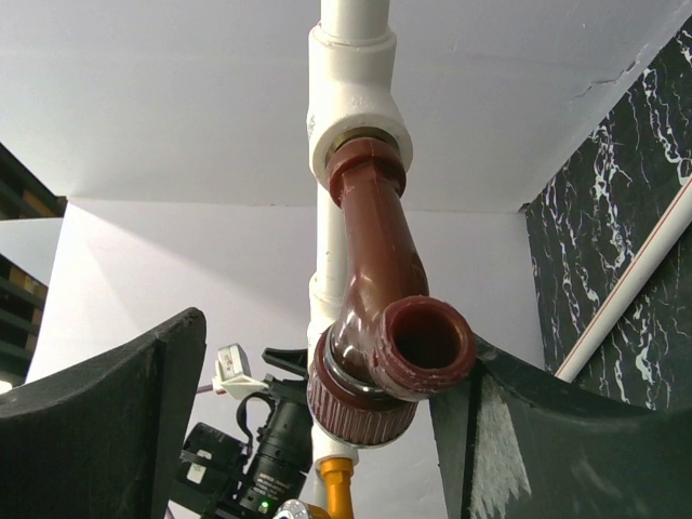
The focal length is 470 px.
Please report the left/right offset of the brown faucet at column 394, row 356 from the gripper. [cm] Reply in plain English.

That's 2.0 centimetres right.

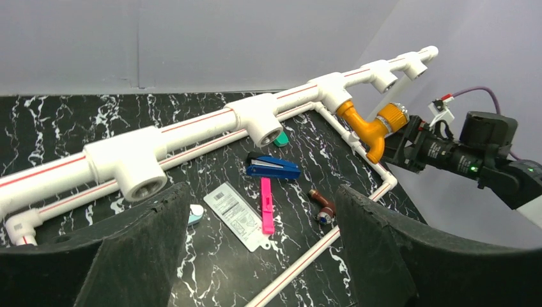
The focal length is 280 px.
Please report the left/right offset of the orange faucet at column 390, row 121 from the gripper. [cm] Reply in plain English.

That's 17.4 centimetres right.

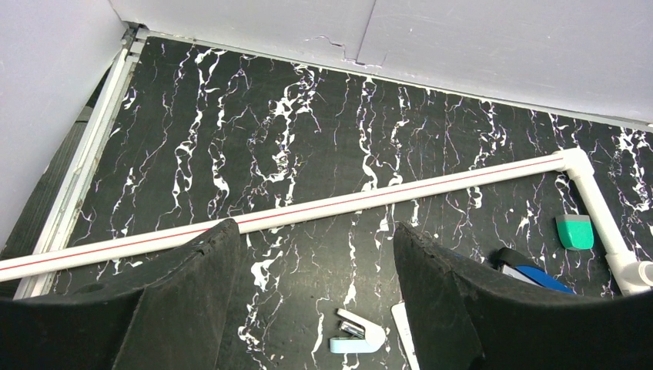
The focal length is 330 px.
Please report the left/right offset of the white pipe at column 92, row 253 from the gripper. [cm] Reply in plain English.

That's 28.3 centimetres left.

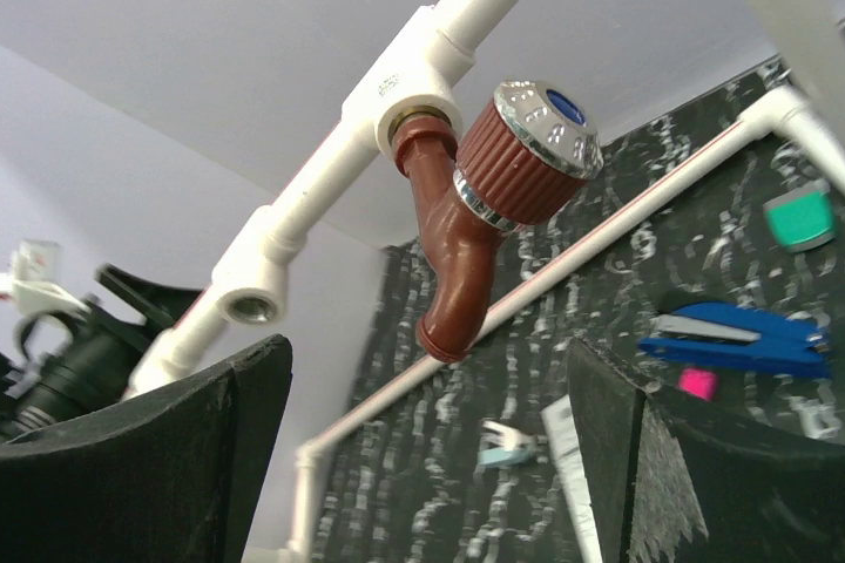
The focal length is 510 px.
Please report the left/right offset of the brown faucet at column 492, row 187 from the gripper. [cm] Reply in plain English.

That's 1.9 centimetres right.

